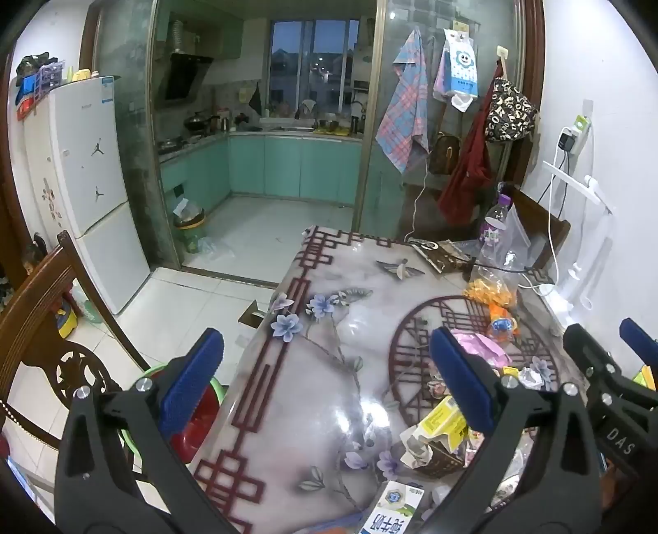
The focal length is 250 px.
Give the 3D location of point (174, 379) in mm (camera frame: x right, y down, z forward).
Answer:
(-53, 42, 68)

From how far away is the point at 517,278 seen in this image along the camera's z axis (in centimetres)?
49.6

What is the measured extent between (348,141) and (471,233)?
158.5 centimetres

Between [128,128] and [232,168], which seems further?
[232,168]

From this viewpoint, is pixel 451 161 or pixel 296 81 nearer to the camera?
pixel 451 161

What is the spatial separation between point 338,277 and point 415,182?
747 mm

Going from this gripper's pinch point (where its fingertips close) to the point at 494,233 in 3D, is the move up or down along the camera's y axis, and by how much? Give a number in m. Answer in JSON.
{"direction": "up", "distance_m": 0.092}

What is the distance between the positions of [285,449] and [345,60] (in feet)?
10.606

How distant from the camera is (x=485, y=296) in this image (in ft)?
1.749

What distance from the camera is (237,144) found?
241.0cm

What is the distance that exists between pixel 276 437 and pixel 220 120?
10.205 feet

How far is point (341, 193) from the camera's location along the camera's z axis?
262.0cm

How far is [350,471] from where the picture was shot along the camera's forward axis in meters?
0.253

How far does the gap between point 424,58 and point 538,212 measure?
771 mm

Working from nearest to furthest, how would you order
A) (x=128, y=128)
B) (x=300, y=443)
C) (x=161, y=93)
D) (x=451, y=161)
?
(x=300, y=443) → (x=451, y=161) → (x=128, y=128) → (x=161, y=93)

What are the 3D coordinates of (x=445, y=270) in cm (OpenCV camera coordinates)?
(31.0, 3.5, 61.7)

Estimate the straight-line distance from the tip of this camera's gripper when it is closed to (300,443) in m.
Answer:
0.278

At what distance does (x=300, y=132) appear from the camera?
96.09 inches

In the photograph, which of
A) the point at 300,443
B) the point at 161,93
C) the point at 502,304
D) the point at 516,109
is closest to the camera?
the point at 300,443

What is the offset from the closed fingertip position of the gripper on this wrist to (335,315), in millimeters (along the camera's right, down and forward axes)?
(15, 81, 366)

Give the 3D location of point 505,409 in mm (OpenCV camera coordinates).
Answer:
(52, 44, 50)

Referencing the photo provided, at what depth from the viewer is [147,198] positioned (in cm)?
136.1

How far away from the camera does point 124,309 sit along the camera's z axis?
1.270 metres

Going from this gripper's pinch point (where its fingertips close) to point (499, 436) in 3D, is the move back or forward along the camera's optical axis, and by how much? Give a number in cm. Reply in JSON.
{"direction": "back", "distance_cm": 8.9}

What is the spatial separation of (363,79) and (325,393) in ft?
9.681

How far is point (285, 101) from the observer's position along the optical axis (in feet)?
8.561
